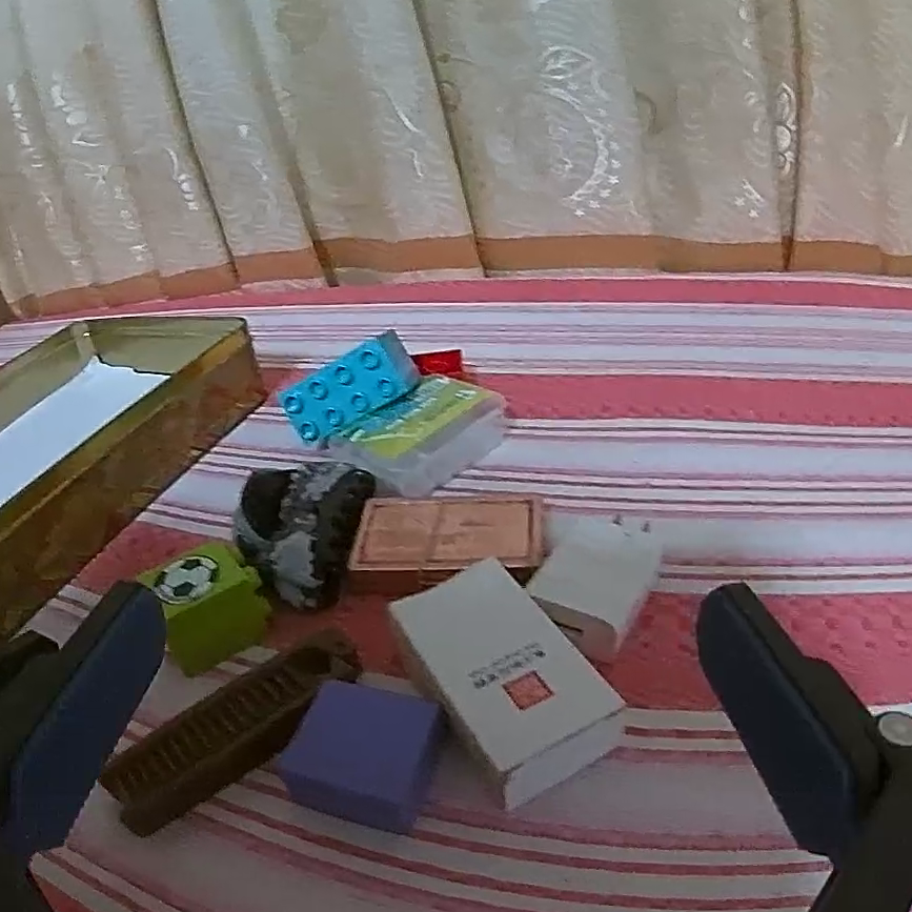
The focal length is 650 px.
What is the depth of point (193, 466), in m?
0.35
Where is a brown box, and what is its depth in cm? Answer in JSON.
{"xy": [411, 542], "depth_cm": 24.5}
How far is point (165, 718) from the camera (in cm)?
19.6
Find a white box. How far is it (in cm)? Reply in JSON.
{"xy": [528, 704], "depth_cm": 16.2}
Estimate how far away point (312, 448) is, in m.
0.35
